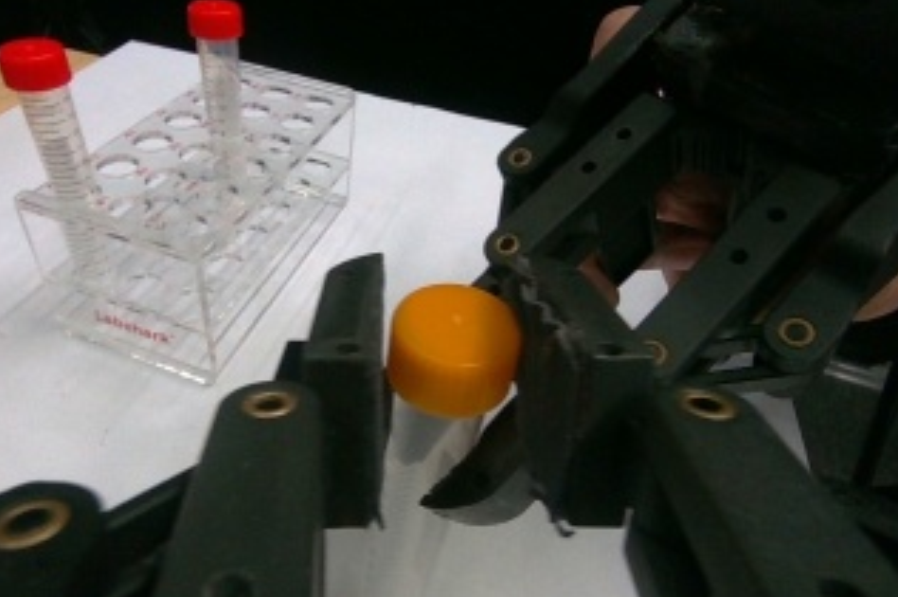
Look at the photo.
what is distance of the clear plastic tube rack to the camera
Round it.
about 33 centimetres
